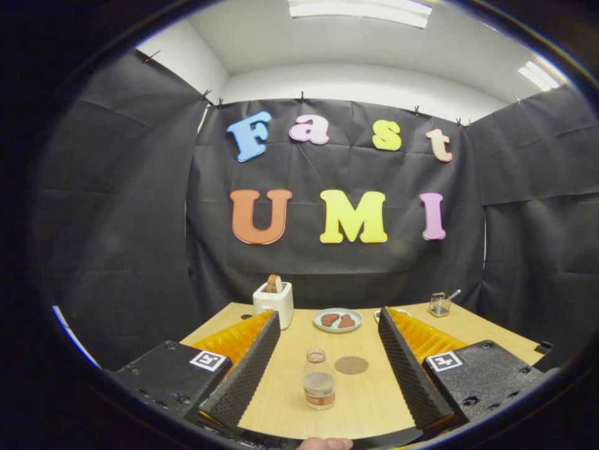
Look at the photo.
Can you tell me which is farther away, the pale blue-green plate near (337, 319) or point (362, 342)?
pale blue-green plate near (337, 319)
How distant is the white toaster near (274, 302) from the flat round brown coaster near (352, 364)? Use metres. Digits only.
0.353
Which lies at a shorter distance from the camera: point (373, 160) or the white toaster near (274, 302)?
white toaster near (274, 302)
